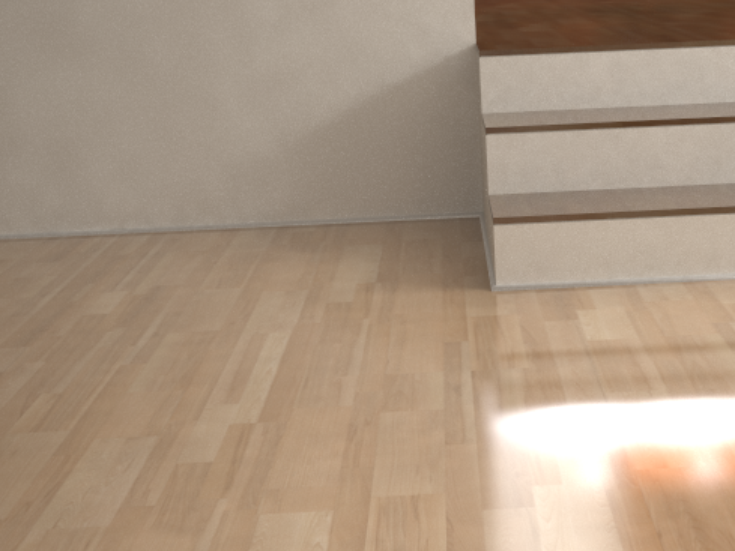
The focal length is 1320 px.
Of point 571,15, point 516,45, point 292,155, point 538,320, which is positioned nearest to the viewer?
point 538,320

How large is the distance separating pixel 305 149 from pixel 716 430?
5.73ft

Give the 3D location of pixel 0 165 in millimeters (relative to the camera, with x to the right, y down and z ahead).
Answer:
(-938, -288, 3464)

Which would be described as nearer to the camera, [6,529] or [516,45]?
[6,529]

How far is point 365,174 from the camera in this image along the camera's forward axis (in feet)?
11.2

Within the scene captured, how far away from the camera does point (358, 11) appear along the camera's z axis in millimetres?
3315

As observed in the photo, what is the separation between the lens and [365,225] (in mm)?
3394

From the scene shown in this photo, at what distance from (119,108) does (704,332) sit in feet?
5.65

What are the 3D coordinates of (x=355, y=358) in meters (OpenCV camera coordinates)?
(-0.02, 0.14, 2.33)

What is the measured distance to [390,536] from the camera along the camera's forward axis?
164cm

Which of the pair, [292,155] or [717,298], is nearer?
[717,298]

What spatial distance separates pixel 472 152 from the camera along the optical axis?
339cm

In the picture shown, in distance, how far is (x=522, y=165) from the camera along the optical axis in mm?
2890

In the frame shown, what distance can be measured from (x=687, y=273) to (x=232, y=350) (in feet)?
3.08

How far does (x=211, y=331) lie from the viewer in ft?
8.36

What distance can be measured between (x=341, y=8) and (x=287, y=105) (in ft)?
0.94

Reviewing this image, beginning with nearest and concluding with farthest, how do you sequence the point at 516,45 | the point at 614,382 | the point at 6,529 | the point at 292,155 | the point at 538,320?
1. the point at 6,529
2. the point at 614,382
3. the point at 538,320
4. the point at 516,45
5. the point at 292,155

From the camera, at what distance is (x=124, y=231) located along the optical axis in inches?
137

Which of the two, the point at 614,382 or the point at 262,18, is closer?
the point at 614,382

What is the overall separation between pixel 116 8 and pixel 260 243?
0.71 m

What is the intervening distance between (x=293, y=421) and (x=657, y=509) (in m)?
0.62

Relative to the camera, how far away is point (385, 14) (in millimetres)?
3314

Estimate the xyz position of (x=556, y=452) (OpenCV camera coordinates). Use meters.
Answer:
(0.26, 0.24, 1.85)
